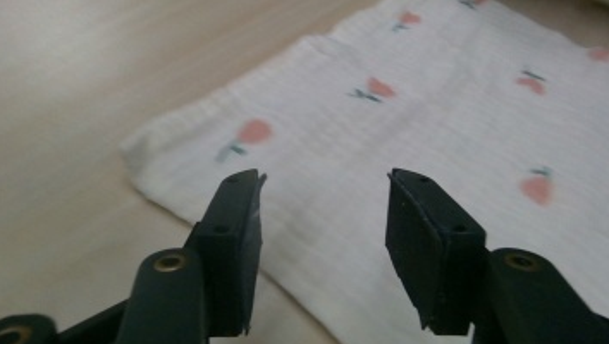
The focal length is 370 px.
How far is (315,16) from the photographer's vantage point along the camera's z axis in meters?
0.242

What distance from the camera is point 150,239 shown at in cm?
14.4

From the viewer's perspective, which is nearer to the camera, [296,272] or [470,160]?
[296,272]

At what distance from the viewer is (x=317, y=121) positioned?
19.3 centimetres

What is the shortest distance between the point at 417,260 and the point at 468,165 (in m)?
0.128

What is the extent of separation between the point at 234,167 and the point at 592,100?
9.18 inches

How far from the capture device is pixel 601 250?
18.2 centimetres

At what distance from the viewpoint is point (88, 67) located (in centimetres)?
18.3

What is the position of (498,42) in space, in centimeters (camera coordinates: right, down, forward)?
(13.3, -8.9, 26.2)

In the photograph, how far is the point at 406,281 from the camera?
90 mm

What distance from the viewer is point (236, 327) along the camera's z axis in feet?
0.245

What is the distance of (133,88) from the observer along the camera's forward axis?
182 mm

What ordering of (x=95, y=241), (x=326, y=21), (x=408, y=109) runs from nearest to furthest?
(x=95, y=241)
(x=408, y=109)
(x=326, y=21)

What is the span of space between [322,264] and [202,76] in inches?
4.52

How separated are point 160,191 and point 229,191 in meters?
0.077

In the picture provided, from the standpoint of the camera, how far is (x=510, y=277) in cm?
6.6

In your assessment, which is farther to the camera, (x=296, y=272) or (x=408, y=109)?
(x=408, y=109)

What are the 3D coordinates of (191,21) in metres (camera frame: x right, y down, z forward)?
(-0.066, -0.088, 0.217)

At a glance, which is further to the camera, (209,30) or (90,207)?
(209,30)

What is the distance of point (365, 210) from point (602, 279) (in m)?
0.113

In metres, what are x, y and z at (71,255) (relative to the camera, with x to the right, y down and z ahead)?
(-0.087, 0.031, 0.135)

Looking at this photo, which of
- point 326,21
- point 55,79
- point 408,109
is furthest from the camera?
point 326,21
